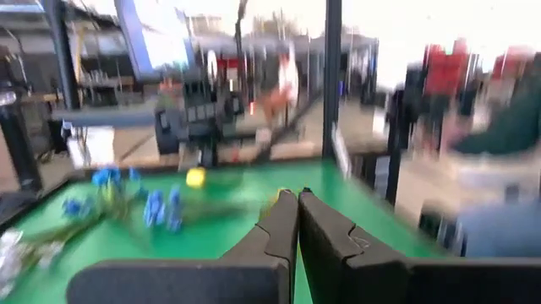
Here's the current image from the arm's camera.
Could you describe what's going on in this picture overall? A dark gripper points out over a green tabletop in a busy, workshop-like indoor space. Blurry blue flowers and small yellow items lie on the green surface. Behind it are a screen, dark posts and assorted equipment, all out of focus.
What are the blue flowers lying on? a green tabletop
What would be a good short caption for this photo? Gripper over a green table with flowers
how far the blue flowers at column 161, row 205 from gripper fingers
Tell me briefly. Close to 44.0 centimeters.
